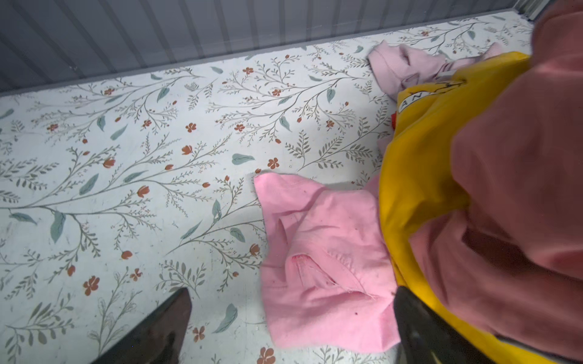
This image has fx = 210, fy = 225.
Input: The yellow garment at pixel (x=420, y=193) would end up on which side, right or left, if the picture were turned through 360°?
Output: Right
Input: Would shoving the yellow garment at pixel (x=420, y=193) leftward bring it closer to the middle of the picture?
Output: Yes
